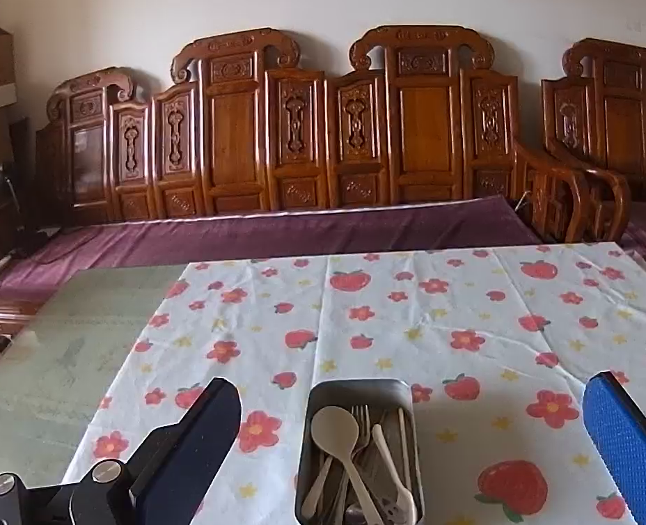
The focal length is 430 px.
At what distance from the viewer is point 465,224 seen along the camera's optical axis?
1281mm

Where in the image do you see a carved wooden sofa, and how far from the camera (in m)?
[343,148], 1.500 m

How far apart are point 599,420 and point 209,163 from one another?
1628 mm

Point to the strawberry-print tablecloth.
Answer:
[483,342]

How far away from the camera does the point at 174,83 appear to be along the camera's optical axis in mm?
1521

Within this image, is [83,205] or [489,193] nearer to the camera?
[489,193]

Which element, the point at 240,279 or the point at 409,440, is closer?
the point at 409,440

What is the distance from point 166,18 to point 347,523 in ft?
5.797

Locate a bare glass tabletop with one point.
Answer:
(44, 378)

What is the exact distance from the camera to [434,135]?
1.444 meters

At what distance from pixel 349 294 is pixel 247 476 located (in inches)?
16.18

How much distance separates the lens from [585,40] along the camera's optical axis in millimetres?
1247

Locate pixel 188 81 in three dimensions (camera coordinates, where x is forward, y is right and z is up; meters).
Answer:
(1.511, -0.549, 0.685)

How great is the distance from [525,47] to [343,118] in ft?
2.455

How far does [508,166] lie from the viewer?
4.678 feet

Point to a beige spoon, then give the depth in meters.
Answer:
[337, 429], 0.473 meters

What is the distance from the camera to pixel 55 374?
0.649 m

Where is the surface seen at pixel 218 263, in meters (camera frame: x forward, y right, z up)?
(0.964, -0.242, -0.003)

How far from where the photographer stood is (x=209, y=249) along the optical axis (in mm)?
1311

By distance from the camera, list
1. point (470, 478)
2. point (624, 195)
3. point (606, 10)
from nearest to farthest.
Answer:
point (470, 478), point (624, 195), point (606, 10)

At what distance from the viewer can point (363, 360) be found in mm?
622
